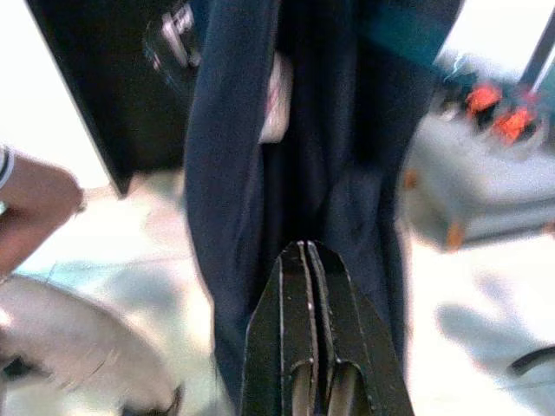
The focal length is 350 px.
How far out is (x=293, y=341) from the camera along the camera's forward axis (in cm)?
6.7

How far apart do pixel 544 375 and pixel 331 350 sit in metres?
1.123

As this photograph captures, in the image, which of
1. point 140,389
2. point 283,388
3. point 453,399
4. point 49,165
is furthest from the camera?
point 453,399

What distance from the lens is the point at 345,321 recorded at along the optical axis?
0.231ft

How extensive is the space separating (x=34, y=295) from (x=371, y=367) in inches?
18.72

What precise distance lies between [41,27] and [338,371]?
1234 millimetres

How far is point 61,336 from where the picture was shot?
0.426 m

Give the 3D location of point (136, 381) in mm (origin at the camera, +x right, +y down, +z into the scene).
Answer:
(-214, 277, 538)

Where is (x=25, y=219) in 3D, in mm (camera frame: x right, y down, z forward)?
(-276, 19, 386)

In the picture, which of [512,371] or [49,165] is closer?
[49,165]

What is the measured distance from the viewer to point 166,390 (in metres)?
0.613

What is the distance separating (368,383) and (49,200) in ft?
1.427

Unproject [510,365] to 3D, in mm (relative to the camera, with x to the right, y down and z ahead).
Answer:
(606, 418, 892)

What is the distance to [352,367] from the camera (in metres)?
0.063

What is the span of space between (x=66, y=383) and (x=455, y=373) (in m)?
0.878

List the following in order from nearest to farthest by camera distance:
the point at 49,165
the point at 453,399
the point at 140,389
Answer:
the point at 49,165 < the point at 140,389 < the point at 453,399

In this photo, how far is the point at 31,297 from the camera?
41.4 centimetres

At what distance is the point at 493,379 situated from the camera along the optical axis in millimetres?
873

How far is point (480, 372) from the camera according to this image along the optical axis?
2.903 ft

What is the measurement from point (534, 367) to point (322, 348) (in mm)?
1118

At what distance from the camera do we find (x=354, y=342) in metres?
0.066

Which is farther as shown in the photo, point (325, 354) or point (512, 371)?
point (512, 371)

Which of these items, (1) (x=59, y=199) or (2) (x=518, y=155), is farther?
(2) (x=518, y=155)
